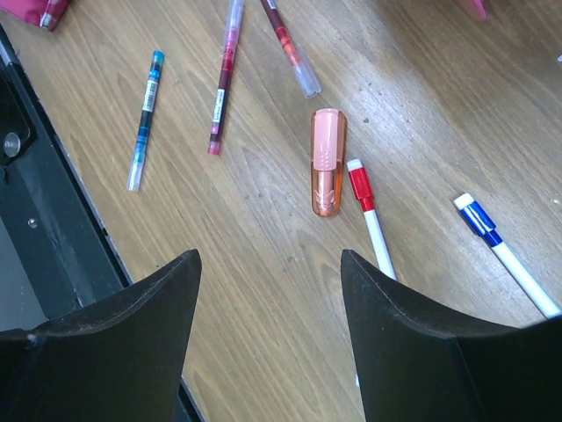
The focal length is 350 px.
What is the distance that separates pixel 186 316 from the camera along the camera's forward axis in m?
0.127

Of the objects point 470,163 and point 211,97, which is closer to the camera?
point 470,163

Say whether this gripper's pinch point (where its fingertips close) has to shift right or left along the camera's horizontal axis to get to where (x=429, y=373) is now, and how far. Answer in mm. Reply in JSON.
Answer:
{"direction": "right", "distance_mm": 32}

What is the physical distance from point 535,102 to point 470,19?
7.5cm

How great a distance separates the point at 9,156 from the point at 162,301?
452mm

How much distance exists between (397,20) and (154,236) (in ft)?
0.964

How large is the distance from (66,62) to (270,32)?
258mm

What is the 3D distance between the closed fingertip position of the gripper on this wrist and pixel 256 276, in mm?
166

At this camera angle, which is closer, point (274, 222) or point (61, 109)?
point (274, 222)

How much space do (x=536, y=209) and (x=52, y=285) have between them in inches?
19.21

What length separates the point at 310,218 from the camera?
0.957ft

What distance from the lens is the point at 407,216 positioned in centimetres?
26.4

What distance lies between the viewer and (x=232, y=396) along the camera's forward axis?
0.321 meters

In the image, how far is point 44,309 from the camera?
41.0 centimetres

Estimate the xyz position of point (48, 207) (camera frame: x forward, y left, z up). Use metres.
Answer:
(0.405, 0.279, 0.006)

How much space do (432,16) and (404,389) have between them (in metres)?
0.274

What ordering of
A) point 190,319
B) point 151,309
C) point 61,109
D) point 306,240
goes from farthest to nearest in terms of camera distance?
point 61,109 → point 306,240 → point 190,319 → point 151,309

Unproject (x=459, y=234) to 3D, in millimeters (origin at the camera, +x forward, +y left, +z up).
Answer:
(251, -129, -16)

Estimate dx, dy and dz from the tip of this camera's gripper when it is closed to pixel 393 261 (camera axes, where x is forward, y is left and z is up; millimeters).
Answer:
(119, -92, -18)

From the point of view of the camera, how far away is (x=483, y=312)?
0.246m

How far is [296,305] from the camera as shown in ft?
0.975

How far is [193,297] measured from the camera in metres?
0.138

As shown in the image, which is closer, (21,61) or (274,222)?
(274,222)

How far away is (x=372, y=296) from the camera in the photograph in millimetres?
97

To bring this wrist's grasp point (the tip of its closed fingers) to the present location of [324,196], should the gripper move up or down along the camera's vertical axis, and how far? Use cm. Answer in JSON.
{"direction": "up", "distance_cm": 3.3}

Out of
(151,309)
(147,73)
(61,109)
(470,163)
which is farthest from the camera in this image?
(61,109)

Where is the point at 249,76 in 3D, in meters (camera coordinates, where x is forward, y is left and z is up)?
(0.310, 0.030, 0.123)
